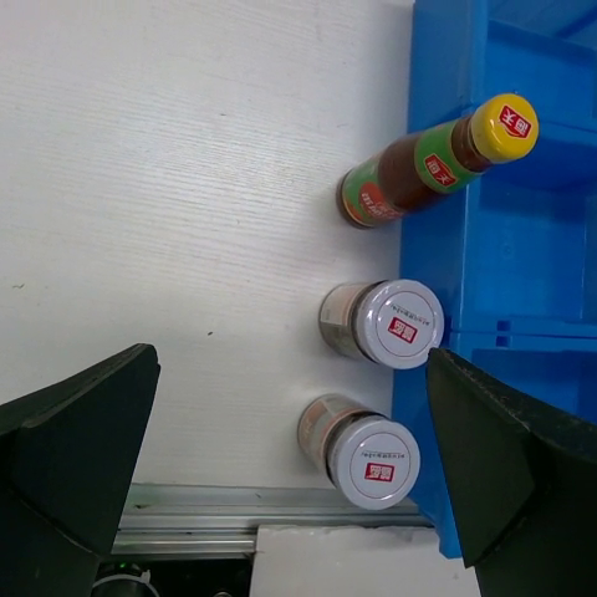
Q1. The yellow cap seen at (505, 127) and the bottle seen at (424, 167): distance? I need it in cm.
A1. 5.9

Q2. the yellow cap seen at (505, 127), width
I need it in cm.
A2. 3.3

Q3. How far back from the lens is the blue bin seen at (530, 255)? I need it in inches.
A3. 18.6

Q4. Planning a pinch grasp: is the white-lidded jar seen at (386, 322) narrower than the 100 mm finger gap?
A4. Yep.

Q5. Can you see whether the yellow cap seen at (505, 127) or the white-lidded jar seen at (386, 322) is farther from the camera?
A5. white-lidded jar

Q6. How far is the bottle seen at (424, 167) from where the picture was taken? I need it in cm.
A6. 29.2

